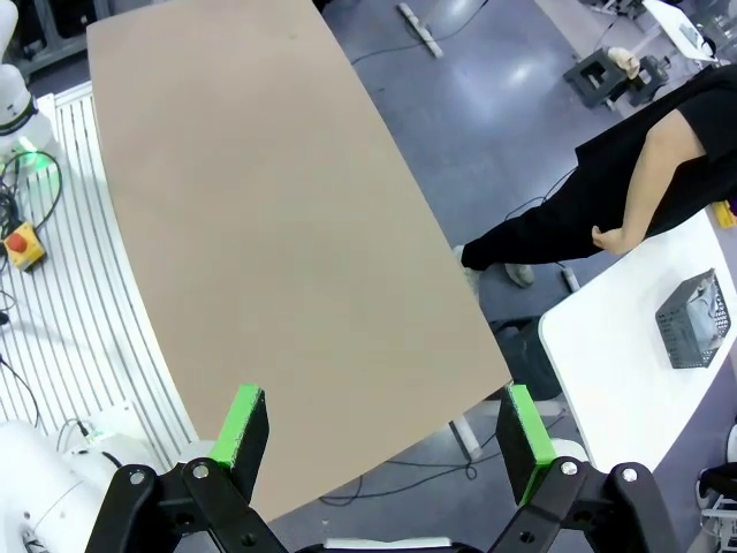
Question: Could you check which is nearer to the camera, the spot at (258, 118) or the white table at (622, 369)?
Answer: The spot at (258, 118), I think.

